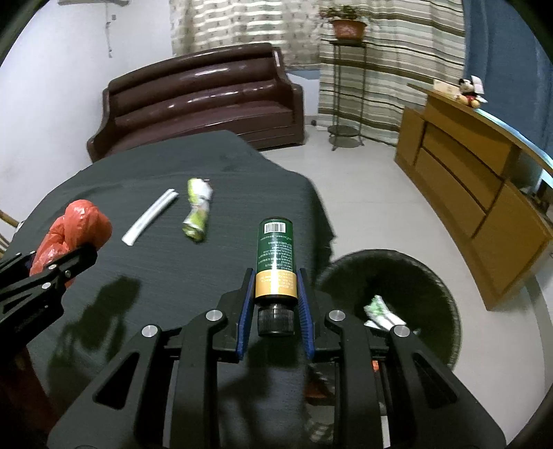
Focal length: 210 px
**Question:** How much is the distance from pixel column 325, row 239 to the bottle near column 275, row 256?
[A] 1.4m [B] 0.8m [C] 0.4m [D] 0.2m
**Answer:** [D] 0.2m

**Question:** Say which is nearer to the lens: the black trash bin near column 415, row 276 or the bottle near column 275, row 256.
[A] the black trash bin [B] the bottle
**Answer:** [B] the bottle

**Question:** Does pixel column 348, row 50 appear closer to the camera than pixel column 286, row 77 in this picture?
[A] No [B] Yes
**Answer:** [B] Yes

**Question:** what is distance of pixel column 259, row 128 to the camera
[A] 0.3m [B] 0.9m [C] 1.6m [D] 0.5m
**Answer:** [C] 1.6m

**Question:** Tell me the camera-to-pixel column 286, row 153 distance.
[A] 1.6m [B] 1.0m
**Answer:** [A] 1.6m

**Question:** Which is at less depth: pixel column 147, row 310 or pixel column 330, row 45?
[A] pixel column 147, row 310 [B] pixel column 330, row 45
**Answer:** [A] pixel column 147, row 310

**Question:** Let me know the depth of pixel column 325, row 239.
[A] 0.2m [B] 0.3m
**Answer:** [B] 0.3m

